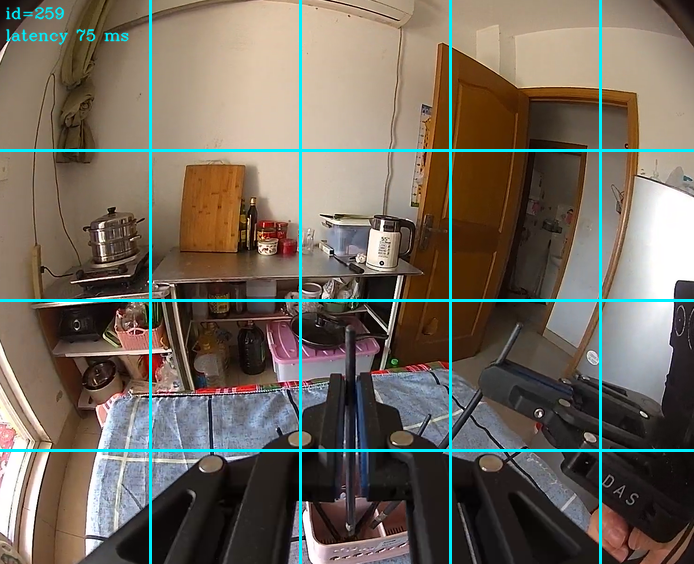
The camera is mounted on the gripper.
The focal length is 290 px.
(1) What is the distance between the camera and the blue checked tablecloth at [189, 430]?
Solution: 393 millimeters
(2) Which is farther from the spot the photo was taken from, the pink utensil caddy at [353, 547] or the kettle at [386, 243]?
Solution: the kettle
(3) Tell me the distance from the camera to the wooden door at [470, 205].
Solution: 1465 millimeters
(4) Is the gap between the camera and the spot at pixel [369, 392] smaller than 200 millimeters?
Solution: yes
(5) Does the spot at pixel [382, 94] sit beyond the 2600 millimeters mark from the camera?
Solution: no
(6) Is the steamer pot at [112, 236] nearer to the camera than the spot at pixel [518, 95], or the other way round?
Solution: the steamer pot at [112, 236]
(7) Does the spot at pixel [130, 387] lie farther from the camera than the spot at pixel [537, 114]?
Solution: no
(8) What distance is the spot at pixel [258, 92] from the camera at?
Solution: 1202 millimeters
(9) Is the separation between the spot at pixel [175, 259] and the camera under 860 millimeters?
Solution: no
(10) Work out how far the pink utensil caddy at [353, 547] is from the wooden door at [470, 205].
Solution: 1596 millimeters
